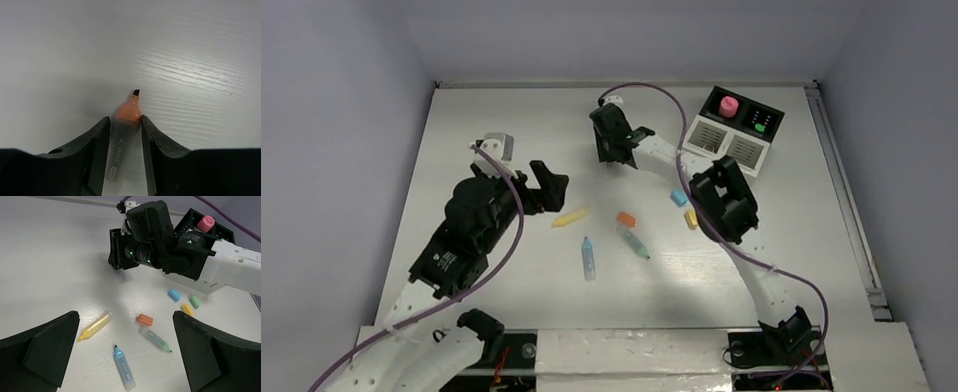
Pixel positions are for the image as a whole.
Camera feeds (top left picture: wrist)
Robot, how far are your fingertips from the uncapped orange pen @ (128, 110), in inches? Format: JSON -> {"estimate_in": 0.4}
